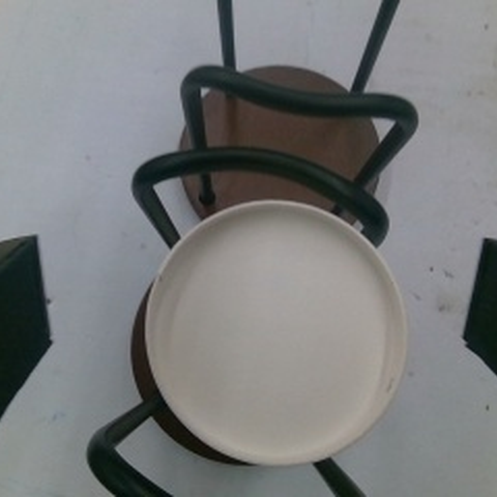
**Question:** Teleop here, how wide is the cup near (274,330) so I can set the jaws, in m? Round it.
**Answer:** 0.05

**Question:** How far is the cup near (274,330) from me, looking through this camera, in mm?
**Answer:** 98

